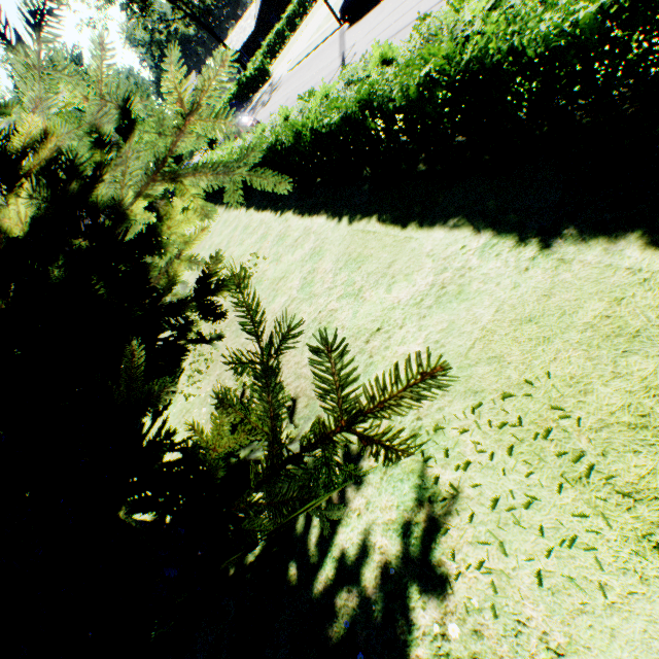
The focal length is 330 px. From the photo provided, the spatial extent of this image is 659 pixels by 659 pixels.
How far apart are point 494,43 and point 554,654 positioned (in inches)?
202

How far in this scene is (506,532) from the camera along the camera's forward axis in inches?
104

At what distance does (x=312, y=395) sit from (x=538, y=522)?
3.23 meters

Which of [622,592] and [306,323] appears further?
[306,323]

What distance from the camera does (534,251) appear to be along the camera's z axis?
3695 mm

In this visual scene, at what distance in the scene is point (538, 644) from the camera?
2.23 m

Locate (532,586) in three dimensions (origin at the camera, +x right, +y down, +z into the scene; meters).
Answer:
(1.47, 1.86, 2.38)

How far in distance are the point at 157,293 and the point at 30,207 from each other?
117cm

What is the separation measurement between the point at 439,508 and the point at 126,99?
14.9 ft

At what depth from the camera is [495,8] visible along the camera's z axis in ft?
12.4

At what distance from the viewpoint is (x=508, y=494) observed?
2.75 metres

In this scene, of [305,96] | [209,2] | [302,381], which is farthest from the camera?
[209,2]

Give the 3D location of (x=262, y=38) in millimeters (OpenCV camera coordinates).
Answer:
(-11386, -49106, 55625)

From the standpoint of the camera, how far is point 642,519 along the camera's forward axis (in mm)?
2180

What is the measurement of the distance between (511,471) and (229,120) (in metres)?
4.23

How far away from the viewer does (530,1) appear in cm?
304

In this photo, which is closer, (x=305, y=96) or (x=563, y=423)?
(x=563, y=423)

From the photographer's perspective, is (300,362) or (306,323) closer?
(300,362)

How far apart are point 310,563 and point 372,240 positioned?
5.05 metres

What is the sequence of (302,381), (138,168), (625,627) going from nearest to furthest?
(625,627) < (138,168) < (302,381)

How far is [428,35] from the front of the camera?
4.56 meters

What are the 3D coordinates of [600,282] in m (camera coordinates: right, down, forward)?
(2.52, -0.44, 3.07)

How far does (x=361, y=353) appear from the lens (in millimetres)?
4828
